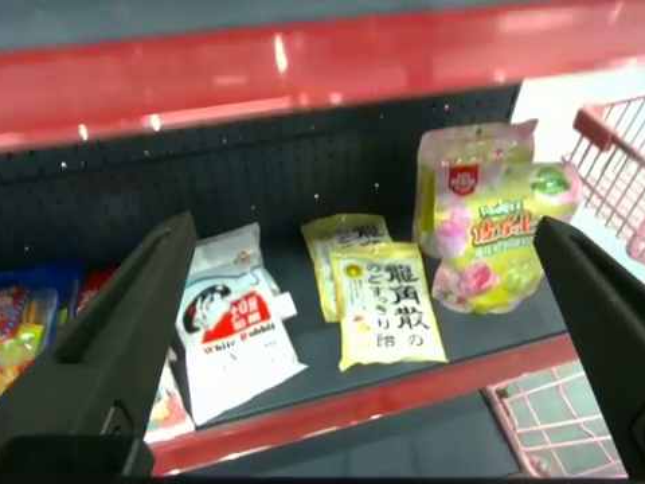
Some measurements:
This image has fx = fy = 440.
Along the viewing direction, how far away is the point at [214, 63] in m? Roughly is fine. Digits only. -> 0.21
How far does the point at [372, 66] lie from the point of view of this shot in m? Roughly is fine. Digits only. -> 0.22
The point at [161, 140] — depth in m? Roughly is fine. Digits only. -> 0.56
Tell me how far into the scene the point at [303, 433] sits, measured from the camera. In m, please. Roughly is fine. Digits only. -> 0.52
